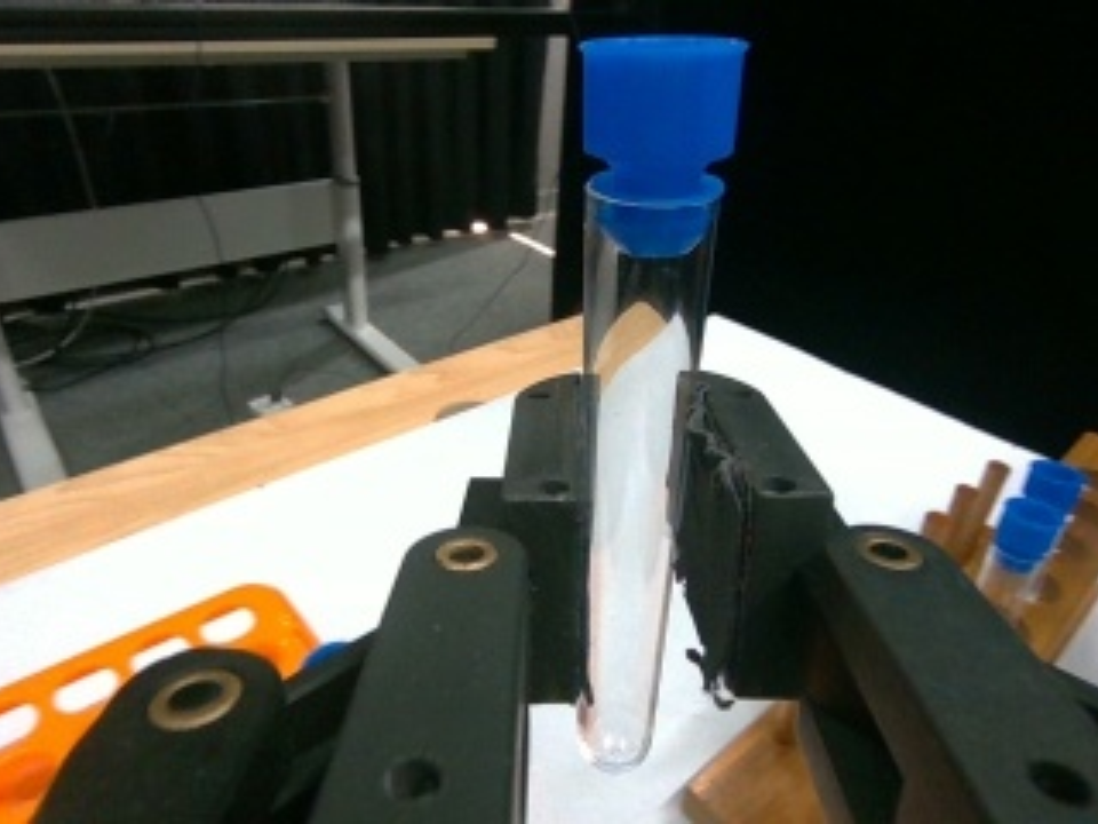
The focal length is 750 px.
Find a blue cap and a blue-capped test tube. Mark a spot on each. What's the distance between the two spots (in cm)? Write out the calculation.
Blue cap: at (1031, 523), depth ≈ 21.9 cm
Blue-capped test tube: at (660, 80), depth ≈ 6.0 cm
Difference in the image plane ≈ 14.3 cm
Depth difference = 21.9 − 6.0 = 15.9 cm
Distance = √(difference in the image plane² + depth difference²) = √(14.3² + 15.9²) = 21.4 cm
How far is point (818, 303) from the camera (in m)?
1.182
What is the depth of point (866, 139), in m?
1.043
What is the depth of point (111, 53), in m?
1.065
